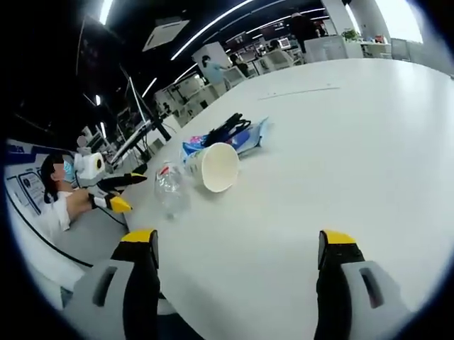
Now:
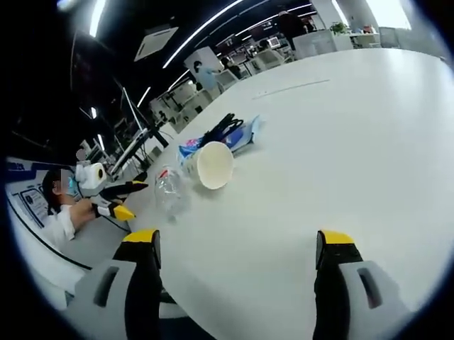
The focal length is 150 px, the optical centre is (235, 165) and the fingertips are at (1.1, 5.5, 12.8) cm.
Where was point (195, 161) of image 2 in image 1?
[199, 162]
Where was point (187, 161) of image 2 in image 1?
[191, 160]
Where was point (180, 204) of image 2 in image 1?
[180, 203]
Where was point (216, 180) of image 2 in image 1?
[219, 183]
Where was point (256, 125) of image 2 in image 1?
[264, 127]
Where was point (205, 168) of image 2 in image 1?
[209, 170]
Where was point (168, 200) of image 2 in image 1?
[168, 198]
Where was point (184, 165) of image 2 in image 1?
[187, 163]
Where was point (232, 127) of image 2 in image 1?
[239, 127]
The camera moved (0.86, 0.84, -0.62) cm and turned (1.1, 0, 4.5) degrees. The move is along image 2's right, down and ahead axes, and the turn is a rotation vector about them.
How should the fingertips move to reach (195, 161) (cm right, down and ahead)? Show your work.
In image 1: (199, 162)
Lens distortion: small
With the camera's turn undone = (199, 162) rotated by (-1.1, 0, -4.5) degrees = (199, 168)
Parallax in y = 168 - 161 = 7 px, too small to triangulate
Depth by eye ≈ 22.0 cm
Right of the camera ≈ -6.0 cm
Down from the camera ≈ -0.5 cm
Offset = (right, down, depth) - fingertips = (-6.0, -0.5, 22.0) - (1.1, 5.5, 12.8) = (-7.1, -6.0, 9.2) cm
Would the fingertips close on that exact spot? no
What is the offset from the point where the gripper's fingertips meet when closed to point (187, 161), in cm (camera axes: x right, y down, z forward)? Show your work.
In image 1: (191, 160)
Lens distortion: small
With the camera's turn undone = (191, 160) rotated by (-1.1, 0, -4.5) degrees = (191, 166)
Parallax in y = 166 - 161 = 5 px, too small to triangulate
Depth by eye ≈ 25.3 cm
Right of the camera ≈ -8.3 cm
Down from the camera ≈ -0.6 cm
Offset = (right, down, depth) - fingertips = (-8.3, -0.6, 25.3) - (1.1, 5.5, 12.8) = (-9.4, -6.1, 12.5) cm
Would the fingertips close on that exact spot? no
